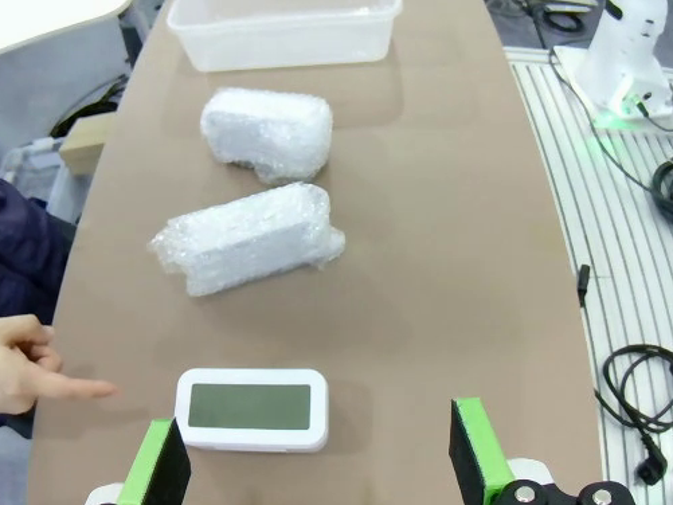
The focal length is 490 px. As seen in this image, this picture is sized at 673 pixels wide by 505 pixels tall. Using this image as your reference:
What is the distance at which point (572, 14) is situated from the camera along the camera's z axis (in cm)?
225.4

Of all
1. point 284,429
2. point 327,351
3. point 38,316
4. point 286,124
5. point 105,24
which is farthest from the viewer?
point 105,24

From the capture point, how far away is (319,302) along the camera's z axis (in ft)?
1.645

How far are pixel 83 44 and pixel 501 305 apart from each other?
268.0 cm

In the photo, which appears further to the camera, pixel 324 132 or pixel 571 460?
pixel 324 132

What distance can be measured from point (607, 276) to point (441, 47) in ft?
1.402

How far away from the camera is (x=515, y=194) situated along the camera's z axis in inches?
22.13

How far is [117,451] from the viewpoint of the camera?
1.398 ft

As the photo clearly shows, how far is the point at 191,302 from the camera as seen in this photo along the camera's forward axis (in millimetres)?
507

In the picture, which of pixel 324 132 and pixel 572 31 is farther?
pixel 572 31

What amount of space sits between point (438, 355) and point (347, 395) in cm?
9.9

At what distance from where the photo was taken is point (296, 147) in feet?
1.717

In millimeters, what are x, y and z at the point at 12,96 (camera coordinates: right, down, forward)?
(-1743, -888, 2153)

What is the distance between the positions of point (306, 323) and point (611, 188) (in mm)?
579

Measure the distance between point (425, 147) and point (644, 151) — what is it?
494mm

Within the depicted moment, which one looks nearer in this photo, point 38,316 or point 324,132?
point 324,132

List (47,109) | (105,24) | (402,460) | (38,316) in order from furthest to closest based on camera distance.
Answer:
(105,24) > (47,109) > (38,316) > (402,460)

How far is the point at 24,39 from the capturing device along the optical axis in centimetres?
84.8

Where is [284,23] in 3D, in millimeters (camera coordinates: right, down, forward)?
(-66, -306, 600)

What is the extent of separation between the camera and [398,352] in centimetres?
47.2

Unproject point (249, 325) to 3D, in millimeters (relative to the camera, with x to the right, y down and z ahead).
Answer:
(-89, 75, 491)

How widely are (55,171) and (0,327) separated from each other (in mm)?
1725

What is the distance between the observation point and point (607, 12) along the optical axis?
2.261ft
